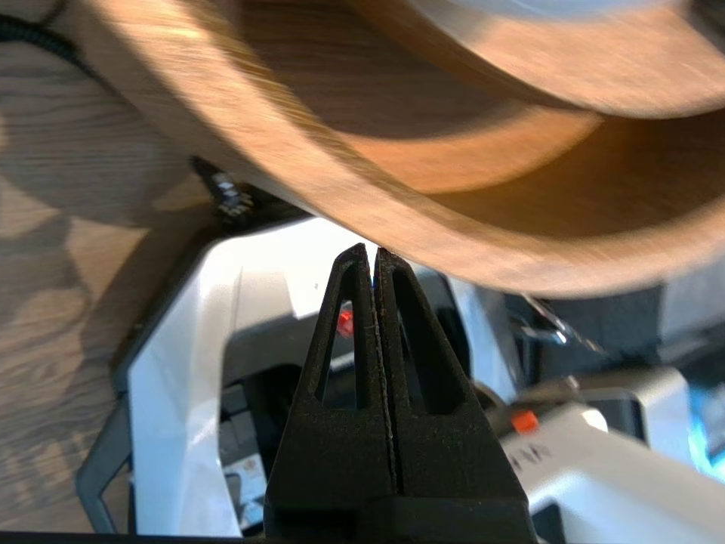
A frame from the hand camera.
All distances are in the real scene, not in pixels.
[INFO] dist the spot at (238, 368) to the spot at (202, 307): 3 inches
[INFO] depth to the spot at (639, 458): 12 inches
[INFO] distance from camera to the spot at (145, 381): 18 inches
